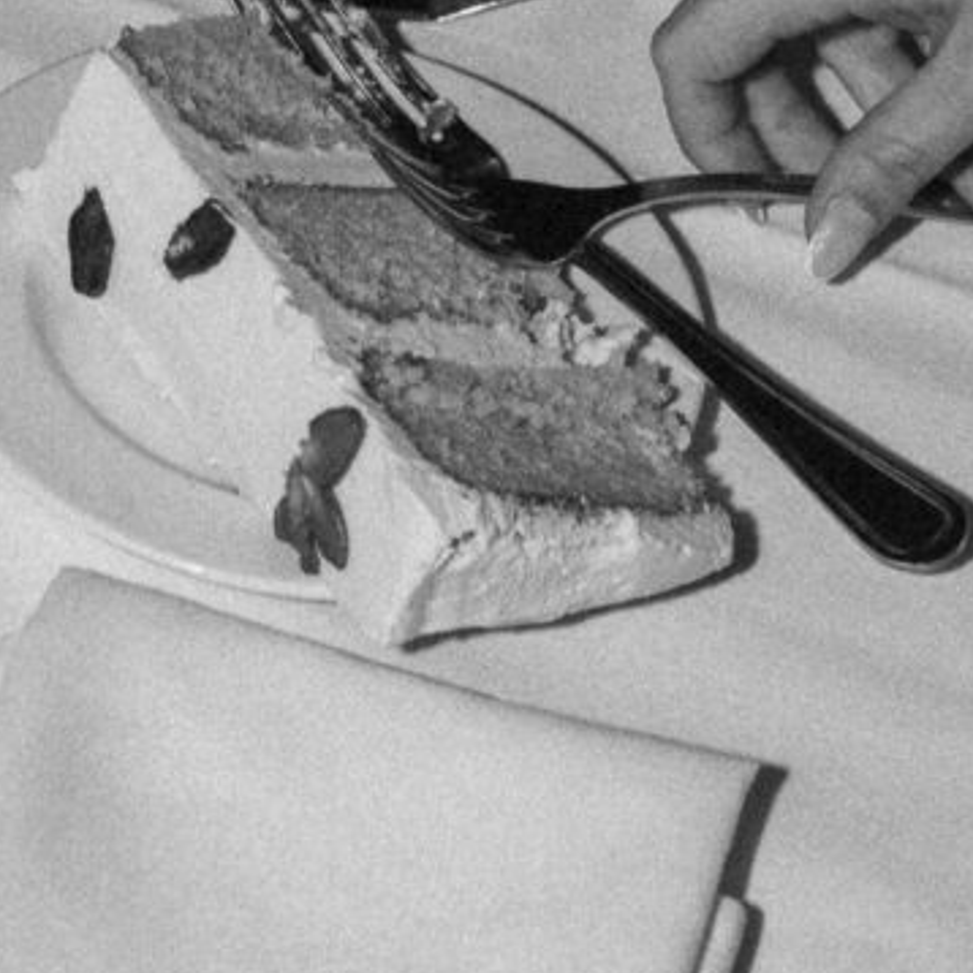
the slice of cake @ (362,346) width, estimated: 0.065 meters
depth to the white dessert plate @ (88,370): 0.961 meters
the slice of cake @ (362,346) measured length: 0.153 meters
